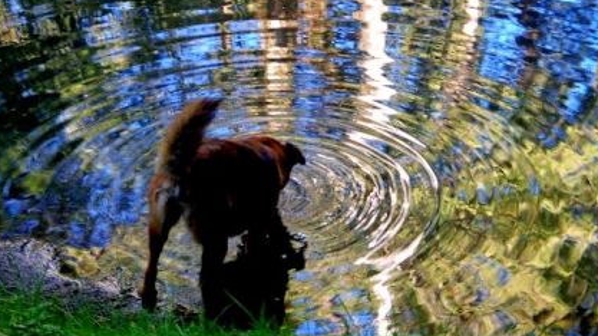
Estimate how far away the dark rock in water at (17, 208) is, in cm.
656.6
